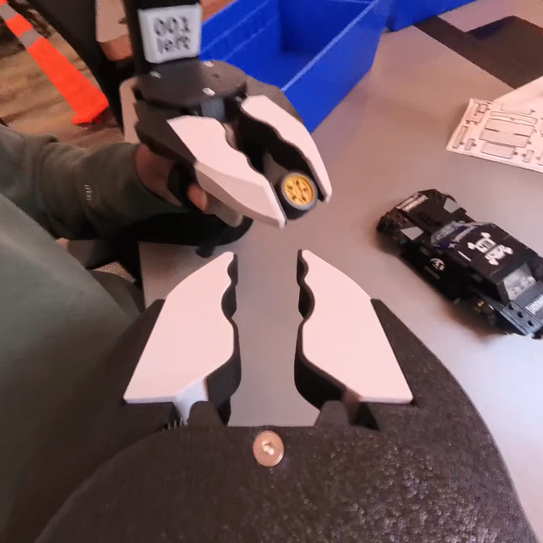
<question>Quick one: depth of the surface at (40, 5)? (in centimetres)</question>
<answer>61.4 centimetres</answer>
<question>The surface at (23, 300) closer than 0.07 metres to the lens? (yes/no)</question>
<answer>No</answer>
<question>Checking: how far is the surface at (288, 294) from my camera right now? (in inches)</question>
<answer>10.6 inches</answer>
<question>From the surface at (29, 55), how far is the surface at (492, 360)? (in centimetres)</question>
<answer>431.9 centimetres</answer>
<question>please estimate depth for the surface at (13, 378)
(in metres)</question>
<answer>0.149 metres</answer>
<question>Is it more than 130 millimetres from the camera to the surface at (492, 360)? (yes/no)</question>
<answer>Yes</answer>
